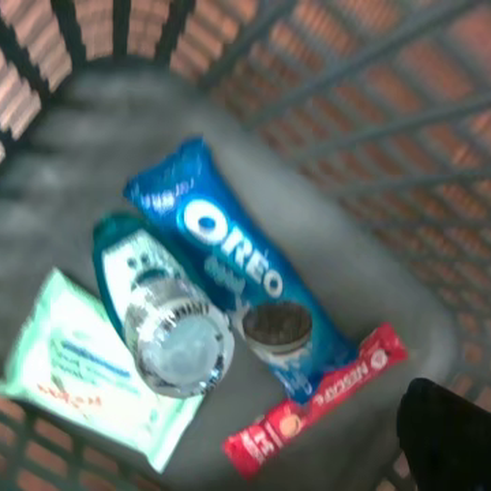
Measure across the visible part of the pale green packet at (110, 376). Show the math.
Real size ≈ 12.7 cm
Edge pixels: (22, 329), (190, 420)
Size in the image = √((190 - 22)² + (420 - 329)²) = 191 px
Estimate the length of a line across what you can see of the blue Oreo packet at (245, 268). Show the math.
Real size ≈ 18.8 cm
Edge pixels: (160, 164), (329, 371)
Size in the image = √((329 - 160)² + (371 - 164)²) = 267 px
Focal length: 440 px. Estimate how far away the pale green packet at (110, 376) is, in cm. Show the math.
Depth = focal length · real size / size in the image = 440 · 12.7 / 191 = 29.3 cm
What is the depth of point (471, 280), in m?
0.28
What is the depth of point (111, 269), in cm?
17.0
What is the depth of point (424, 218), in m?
0.25
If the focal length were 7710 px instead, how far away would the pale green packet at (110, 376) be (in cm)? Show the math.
Depth = focal length · real size / size in the image = 7710 · 12.7 / 191 = 512.7 cm
